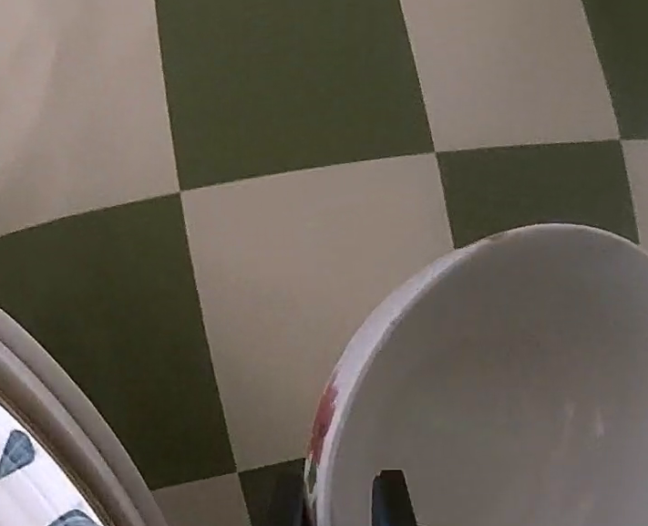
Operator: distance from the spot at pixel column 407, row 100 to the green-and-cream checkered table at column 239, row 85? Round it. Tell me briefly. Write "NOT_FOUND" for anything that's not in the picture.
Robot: 0.05 meters
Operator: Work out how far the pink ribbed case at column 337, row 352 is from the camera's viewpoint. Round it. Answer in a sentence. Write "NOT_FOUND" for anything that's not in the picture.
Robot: NOT_FOUND
